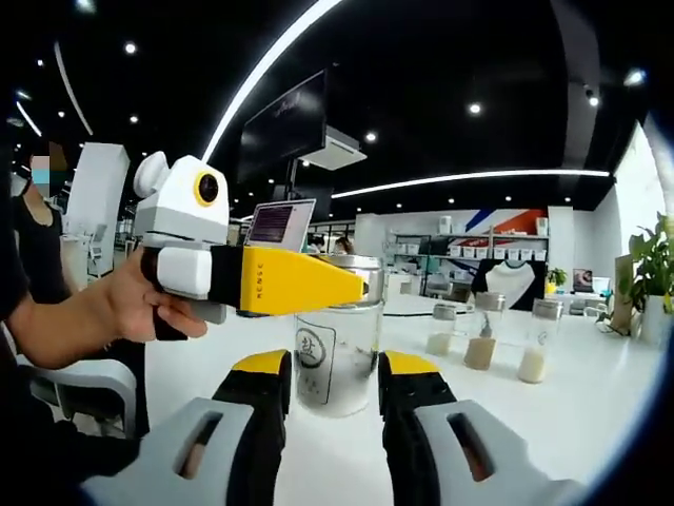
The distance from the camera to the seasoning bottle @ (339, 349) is 9.4 centimeters.
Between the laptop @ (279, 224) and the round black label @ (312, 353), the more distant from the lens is the laptop.
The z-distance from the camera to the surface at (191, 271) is 8.1 centimeters.
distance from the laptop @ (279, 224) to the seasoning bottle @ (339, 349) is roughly 79.4 centimeters
